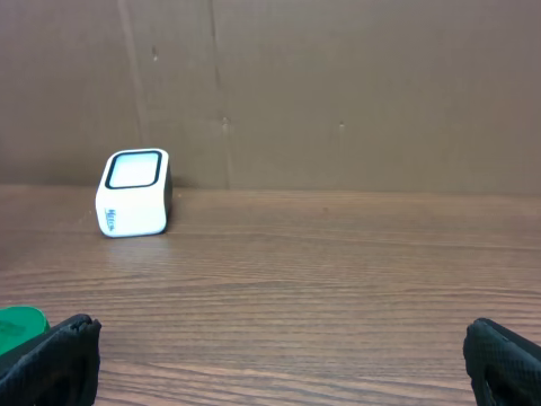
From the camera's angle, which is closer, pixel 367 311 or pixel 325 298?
pixel 367 311

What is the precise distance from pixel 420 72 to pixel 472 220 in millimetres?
230

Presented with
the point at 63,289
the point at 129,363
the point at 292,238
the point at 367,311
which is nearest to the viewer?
the point at 129,363

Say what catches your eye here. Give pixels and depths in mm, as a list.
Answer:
- brown cardboard wall (384,91): 548 mm

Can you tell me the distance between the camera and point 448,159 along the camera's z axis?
57.6 cm

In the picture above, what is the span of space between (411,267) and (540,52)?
0.365 m

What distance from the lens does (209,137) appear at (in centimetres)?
62.7

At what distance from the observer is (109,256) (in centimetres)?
47.5

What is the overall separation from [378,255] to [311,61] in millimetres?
304

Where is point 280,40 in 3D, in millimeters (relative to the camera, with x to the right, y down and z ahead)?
(15, -242, 541)

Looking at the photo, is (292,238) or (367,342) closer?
(367,342)

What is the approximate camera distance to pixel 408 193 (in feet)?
1.994

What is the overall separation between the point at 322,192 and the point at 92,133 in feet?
1.370

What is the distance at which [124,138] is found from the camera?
0.654 meters

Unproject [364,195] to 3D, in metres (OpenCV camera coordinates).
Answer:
(0.158, -0.012, 0.606)

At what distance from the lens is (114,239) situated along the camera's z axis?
0.513 m

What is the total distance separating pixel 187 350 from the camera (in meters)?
0.329

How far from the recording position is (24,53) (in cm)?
61.7
